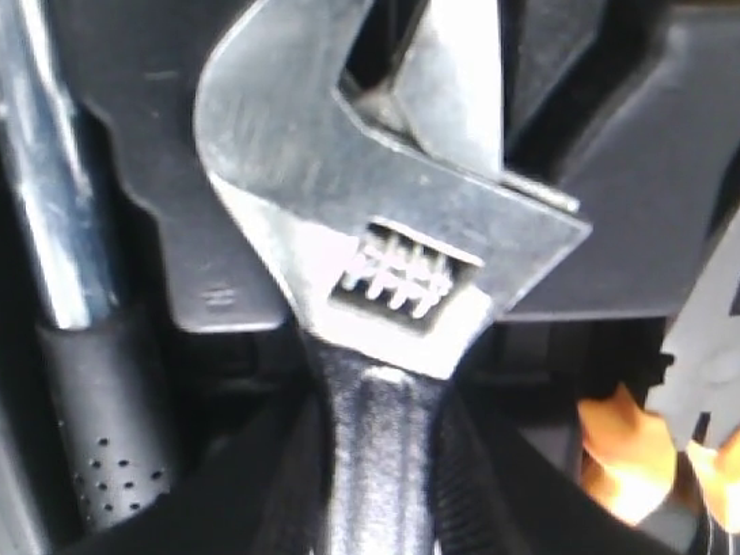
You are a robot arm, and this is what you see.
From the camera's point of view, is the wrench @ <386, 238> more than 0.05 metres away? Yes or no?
Yes.

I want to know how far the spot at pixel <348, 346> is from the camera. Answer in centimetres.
9.9

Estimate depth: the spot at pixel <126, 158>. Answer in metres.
0.088

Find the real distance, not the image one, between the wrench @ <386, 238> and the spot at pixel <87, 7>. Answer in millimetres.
47

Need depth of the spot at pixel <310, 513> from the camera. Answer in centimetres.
10.7

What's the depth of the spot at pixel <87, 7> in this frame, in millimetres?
78

